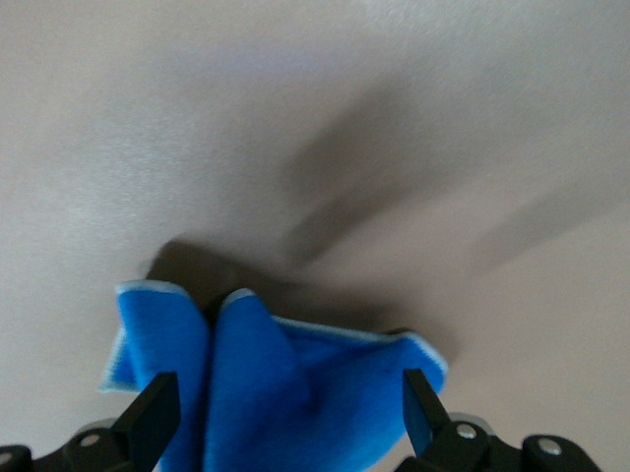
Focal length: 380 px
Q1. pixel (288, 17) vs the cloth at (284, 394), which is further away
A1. the cloth at (284, 394)

